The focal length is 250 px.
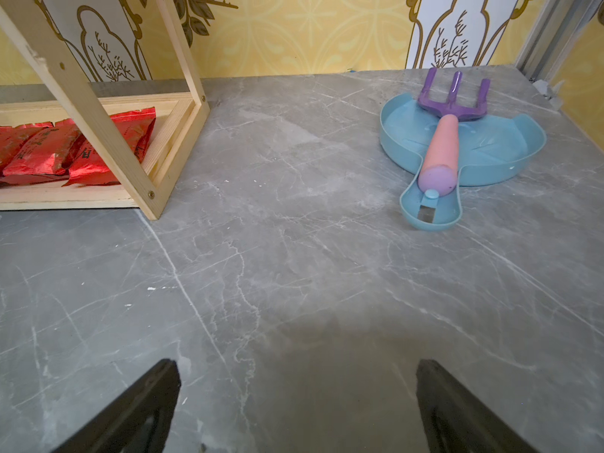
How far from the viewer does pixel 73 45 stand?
41.6 cm

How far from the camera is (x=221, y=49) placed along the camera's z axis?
41.0 centimetres

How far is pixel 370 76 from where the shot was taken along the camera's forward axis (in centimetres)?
38.2

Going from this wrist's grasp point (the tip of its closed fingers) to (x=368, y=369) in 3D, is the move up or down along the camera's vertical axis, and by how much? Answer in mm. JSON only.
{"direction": "down", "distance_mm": 28}

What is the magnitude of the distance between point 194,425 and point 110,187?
19.8 centimetres

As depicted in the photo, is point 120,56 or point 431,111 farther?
point 120,56

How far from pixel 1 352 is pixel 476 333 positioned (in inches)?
12.29

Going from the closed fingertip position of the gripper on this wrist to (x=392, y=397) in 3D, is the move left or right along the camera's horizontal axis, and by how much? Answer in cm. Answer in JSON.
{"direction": "right", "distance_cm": 5.3}

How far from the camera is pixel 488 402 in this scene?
140 millimetres

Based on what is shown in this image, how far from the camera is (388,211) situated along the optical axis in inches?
8.83

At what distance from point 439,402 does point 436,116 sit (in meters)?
0.295

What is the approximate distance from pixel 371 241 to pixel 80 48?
563 millimetres

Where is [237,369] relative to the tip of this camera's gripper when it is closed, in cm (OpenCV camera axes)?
(-3.7, 3.0, 5.9)

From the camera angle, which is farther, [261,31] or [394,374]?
[261,31]

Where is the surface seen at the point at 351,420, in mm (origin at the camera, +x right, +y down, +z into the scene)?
(26, 97, 138)

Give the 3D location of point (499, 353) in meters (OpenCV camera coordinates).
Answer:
(0.116, 0.070, 0.155)

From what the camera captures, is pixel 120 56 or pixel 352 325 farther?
pixel 120 56

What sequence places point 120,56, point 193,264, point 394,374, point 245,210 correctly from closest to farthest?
point 394,374, point 193,264, point 245,210, point 120,56

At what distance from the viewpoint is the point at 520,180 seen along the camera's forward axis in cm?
23.8

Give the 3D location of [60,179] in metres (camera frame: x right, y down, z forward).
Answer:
(-0.230, -0.042, 0.234)

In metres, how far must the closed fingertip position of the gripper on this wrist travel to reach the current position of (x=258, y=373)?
0.070

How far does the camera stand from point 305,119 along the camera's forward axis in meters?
0.325

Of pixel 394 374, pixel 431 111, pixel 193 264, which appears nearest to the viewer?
pixel 394 374

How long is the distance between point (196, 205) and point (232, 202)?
35 mm

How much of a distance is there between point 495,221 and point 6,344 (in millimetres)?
371

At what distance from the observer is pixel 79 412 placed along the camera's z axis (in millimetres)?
142

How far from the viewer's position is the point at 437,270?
18.9 cm
